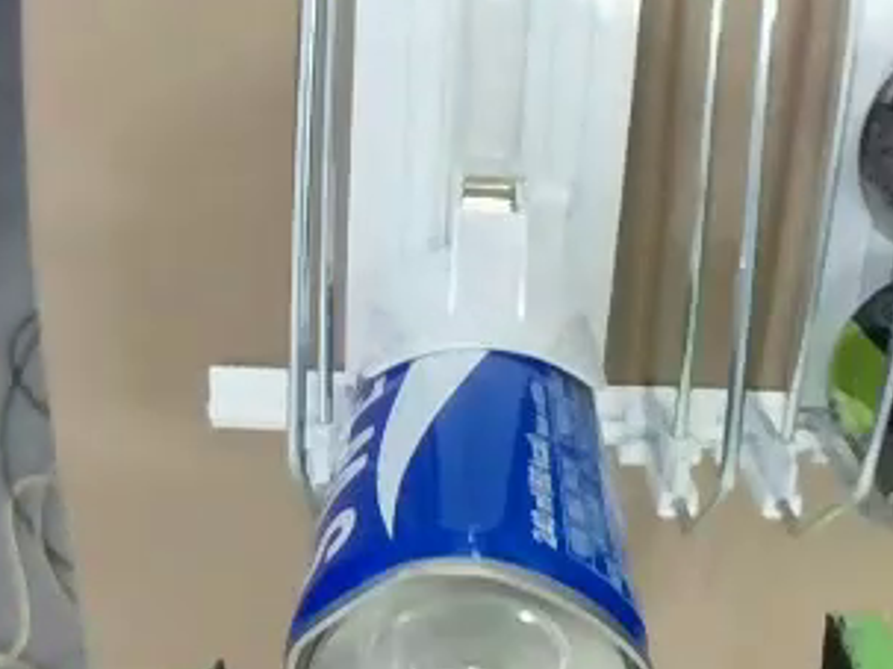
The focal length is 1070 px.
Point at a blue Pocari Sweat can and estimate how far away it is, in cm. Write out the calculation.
Pixel: (464, 661)
Edges: (305, 593), (632, 593)
Apparent span = 632 − 305 = 327 px
Physical span ≈ 4.4 cm
Distance = focal length × physical span ÷ apparent span = 1070 × 4.4 ÷ 327 = 14.4 cm
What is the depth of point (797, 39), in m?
0.24
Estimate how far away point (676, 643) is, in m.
0.31
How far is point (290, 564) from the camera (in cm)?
29.7
